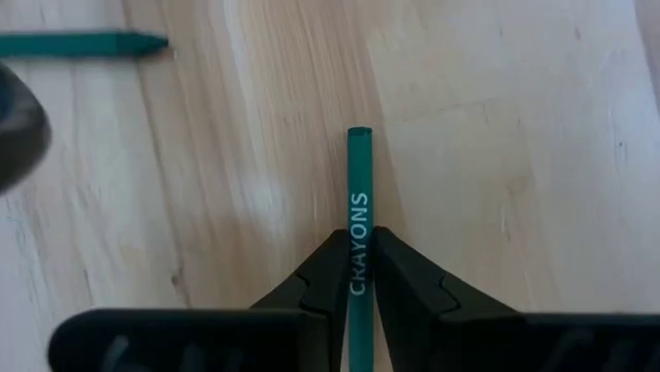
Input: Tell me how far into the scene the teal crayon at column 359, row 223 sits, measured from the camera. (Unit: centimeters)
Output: 8.9 centimeters
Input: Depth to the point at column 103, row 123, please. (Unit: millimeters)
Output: 90 millimeters
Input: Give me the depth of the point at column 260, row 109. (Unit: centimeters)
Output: 9.0 centimeters
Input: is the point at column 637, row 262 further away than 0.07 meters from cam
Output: yes
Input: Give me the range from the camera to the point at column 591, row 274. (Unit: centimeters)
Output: 9.4 centimeters
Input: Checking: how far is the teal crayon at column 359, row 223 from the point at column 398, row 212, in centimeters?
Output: 1.2 centimeters
